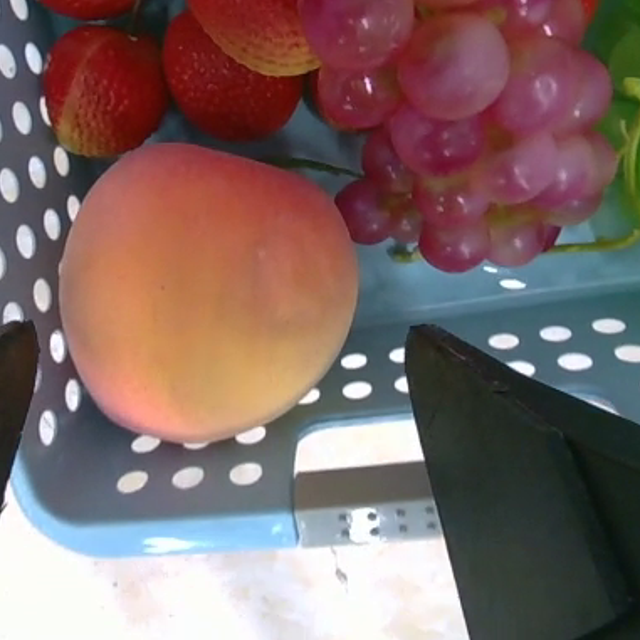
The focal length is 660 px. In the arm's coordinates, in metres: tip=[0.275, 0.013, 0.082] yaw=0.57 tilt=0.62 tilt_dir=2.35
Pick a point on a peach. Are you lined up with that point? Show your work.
Peach: pixel (210, 271)
Going straight down, the gripper lands at: (222, 333)
Error right in the picture ≈ -0.002 m
Error up in the picture ≈ 0.015 m
Picture right, in the arm's axes = (cos(yaw), sin(yaw)) = (cos(0.57), sin(0.57)) = (0.842, 0.540)
Picture up, in the arm's axes = (-sin(yaw), cos(yaw)) = (-0.540, 0.842)
Move = error right × picture right + error up × picture up = -0.002 × (0.842, 0.540) + 0.015 × (-0.540, 0.842) = (-0.010, 0.012) m
Goal = tip + move = (0.275, 0.013) + (-0.010, 0.012) = (0.265, 0.025) m
Distance to move = √((-0.010)² + 0.012²) = 0.016 m
Lined up (within 0.02 m)? 0.016 < 0.02, so yes
